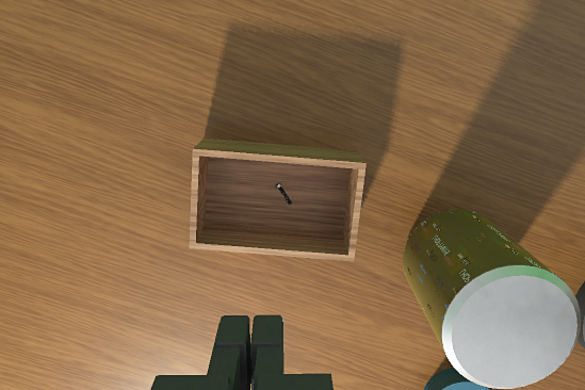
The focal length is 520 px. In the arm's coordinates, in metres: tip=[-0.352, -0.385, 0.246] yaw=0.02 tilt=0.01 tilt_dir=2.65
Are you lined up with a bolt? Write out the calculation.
Bolt: at (283, 193)
Going straight down, the gripper lands at: (274, 176)
Gap right in the picture ≈ 0.006 m
Gap up in the picture ≈ -0.011 m
Picture right, in the arm's axes = (cos(yaw), sin(yaw)) = (cos(0.02), sin(0.02)) = (1.000, 0.020)
Picture up, in the arm's axes = (-sin(yaw), cos(yaw)) = (-0.020, 1.000)
Move = gap right × picture right + gap up × picture up = 0.006 × (1.000, 0.020) + (-0.011) × (-0.020, 1.000) = (0.006, -0.011) m
Target = tip + move = (-0.352, -0.385) + (0.006, -0.011) = (-0.346, -0.396) m
Length of the move = √(0.006² + (-0.011)²) = 0.013 m
Lined up (within 0.02 m)? 0.013 < 0.02, so yes
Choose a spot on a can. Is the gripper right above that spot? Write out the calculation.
Can: at (490, 301)
Going straight down, the gripper lands at: (274, 176)
Gap right in the picture ≈ 0.114 m
Gap up in the picture ≈ -0.042 m
Picture right, in the arm's axes = (cos(yaw), sin(yaw)) = (cos(0.02), sin(0.02)) = (1.000, 0.020)
Picture up, in the arm's axes = (-sin(yaw), cos(yaw)) = (-0.020, 1.000)
Move = gap right × picture right + gap up × picture up = 0.114 × (1.000, 0.020) + (-0.042) × (-0.020, 1.000) = (0.115, -0.040) m
Target = tip + move = (-0.352, -0.385) + (0.115, -0.040) = (-0.237, -0.425) m
Length of the move = √(0.115² + (-0.040)²) = 0.122 m
Lined up (within 0.02 m)? 0.122 ≥ 0.02, so no
